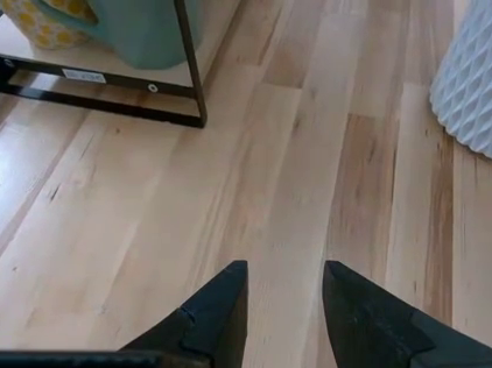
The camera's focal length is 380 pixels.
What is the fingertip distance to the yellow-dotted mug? 29.9cm
